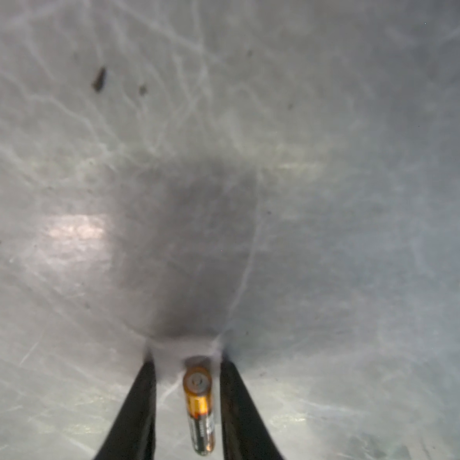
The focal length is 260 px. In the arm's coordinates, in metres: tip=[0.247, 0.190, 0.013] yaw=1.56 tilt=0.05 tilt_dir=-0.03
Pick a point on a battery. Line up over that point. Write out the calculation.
Battery: pixel (198, 378)
Where the gripper would land: (190, 376)
Gap right in the picture ≈ 0.003 m
Gap up in the picture ≈ -0.001 m
Picture right, in the arm's axes = (cos(yaw), sin(yaw)) = (cos(1.56), sin(1.56)) = (0.011, 1.000)
Picture up, in the arm's axes = (-sin(yaw), cos(yaw)) = (-1.000, 0.011)
Move = gap right × picture right + gap up × picture up = 0.003 × (0.011, 1.000) + (-0.001) × (-1.000, 0.011) = (0.001, 0.003) m
Goal = tip + move = (0.247, 0.190) + (0.001, 0.003) = (0.248, 0.193) m
Distance to move = √(0.001² + 0.003²) = 0.003 m
Lined up already (within 0.02 m)? 0.003 < 0.02, so yes
